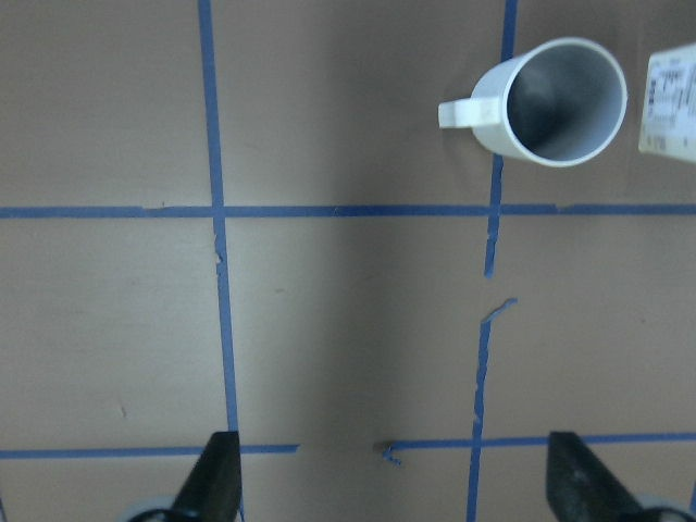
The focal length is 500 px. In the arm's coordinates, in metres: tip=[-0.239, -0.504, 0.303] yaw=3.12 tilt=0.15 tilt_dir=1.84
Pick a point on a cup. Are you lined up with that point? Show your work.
Cup: pixel (547, 108)
Spot straight below the gripper: (349, 242)
Gap right in the picture ≈ 0.166 m
Gap up in the picture ≈ 0.116 m
Picture right, in the arm's axes = (cos(yaw), sin(yaw)) = (cos(3.12), sin(3.12)) = (-1.000, 0.022)
Picture up, in the arm's axes = (-sin(yaw), cos(yaw)) = (-0.022, -1.000)
Move = gap right * picture right + gap up * picture up = 0.166 * (-1.000, 0.022) + 0.116 * (-0.022, -1.000) = (-0.169, -0.112) m
Target = tip + move = (-0.239, -0.504) + (-0.169, -0.112) = (-0.408, -0.616) m
Length of the move = sqrt((-0.169)^2 + (-0.112)^2) = 0.203 m
Lined up (within 0.02 m)? 0.203 >= 0.02, so no
